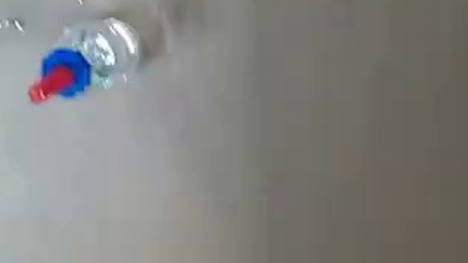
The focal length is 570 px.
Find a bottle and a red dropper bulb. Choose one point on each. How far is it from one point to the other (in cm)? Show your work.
Bottle: at (99, 52), depth: about 43.4 cm
Red dropper bulb: at (59, 79), depth: about 39.8 cm
Gap in the image plane: about 2.8 cm
Depth gap = 43.4 - 39.8 = 3.6 cm
Distance = sqrt(gap in the image plane^2 + depth gap^2) = sqrt(2.8^2 + 3.6^2) = 4.6 cm
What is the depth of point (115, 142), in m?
0.535
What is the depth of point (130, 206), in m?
0.551
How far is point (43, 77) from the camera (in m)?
0.394
